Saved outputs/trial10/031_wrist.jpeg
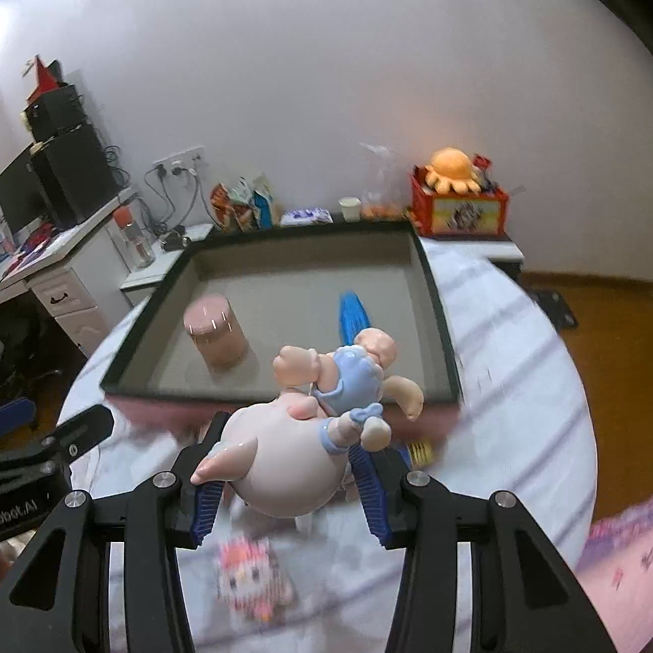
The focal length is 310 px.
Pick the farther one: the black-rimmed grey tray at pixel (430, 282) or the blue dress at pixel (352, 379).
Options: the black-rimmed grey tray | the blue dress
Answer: the black-rimmed grey tray
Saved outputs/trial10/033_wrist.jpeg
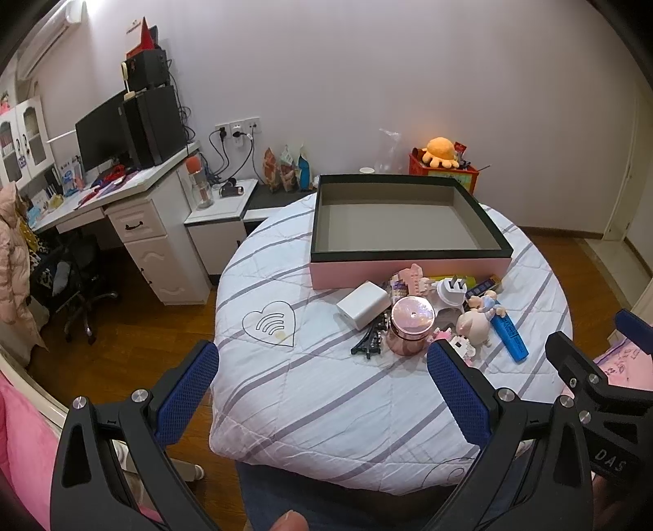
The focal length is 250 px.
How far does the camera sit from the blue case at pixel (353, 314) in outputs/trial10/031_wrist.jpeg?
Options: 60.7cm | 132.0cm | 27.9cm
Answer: 27.9cm
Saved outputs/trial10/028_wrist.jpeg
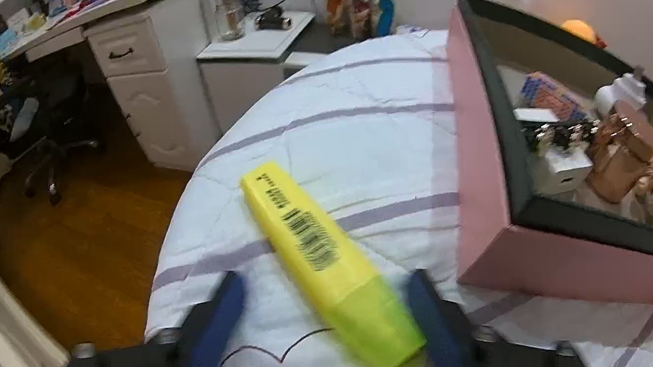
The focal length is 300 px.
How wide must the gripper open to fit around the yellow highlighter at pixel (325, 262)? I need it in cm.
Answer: 2.7cm
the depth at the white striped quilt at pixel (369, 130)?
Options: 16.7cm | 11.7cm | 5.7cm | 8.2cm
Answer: 16.7cm
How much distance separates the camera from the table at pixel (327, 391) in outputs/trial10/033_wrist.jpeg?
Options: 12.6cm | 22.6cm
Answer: 22.6cm
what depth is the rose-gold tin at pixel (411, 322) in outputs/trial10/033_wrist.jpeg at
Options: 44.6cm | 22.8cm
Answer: 22.8cm
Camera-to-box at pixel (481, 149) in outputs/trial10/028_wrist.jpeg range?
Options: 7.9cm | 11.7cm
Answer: 11.7cm
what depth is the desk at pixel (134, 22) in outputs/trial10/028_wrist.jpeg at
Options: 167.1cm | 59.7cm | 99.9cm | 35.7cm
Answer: 59.7cm
